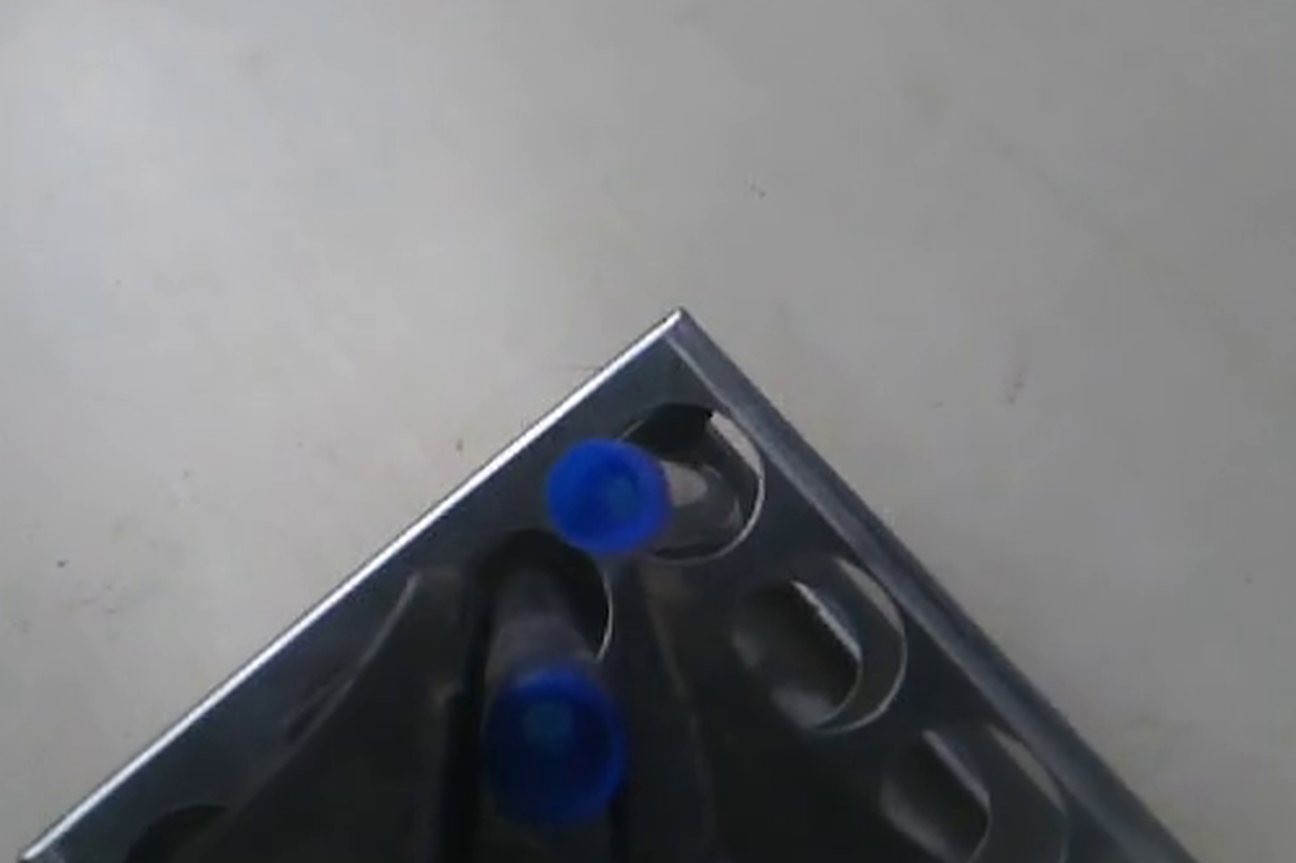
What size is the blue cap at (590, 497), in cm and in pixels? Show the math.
Physical span ≈ 1.3 cm
Endpoints: (545, 497), (670, 497)
Apparent span = 670 − 545 = 125 px
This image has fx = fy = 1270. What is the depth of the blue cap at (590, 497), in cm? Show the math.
Distance from the camera = focal length × physical span / apparent span = 1270 × 1.3 / 125 = 13.2 cm
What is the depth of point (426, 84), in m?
0.282
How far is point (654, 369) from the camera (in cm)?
16.7
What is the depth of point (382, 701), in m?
0.090
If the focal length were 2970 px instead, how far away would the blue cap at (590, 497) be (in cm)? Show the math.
Distance from the camera = focal length × physical span / apparent span = 2970 × 1.3 / 125 = 30.9 cm
